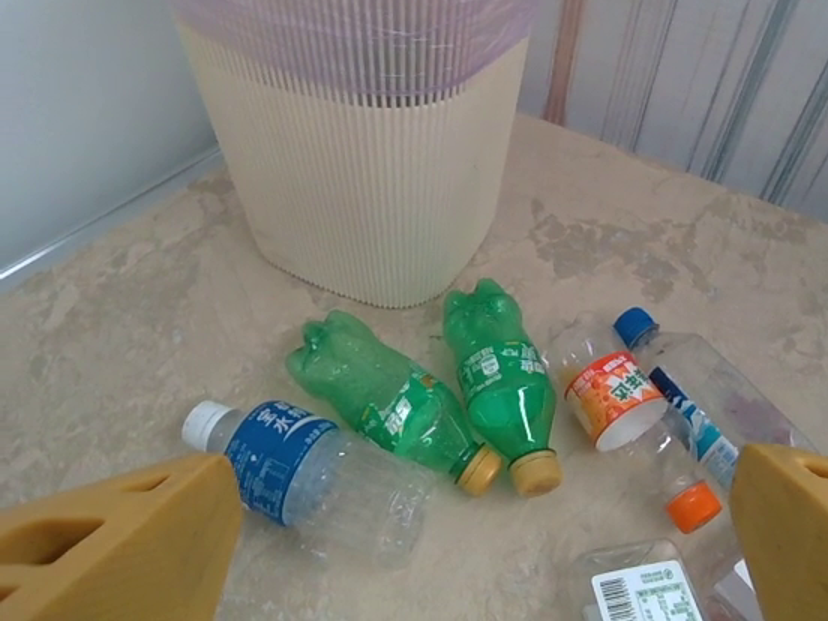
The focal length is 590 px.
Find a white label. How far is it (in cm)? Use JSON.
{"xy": [651, 593], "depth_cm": 31.2}
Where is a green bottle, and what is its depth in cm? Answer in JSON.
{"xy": [507, 392], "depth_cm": 38.4}
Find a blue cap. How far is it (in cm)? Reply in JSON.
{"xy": [635, 323], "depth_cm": 45.3}
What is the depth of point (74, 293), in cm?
49.1
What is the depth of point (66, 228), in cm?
62.0
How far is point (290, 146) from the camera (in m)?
0.39
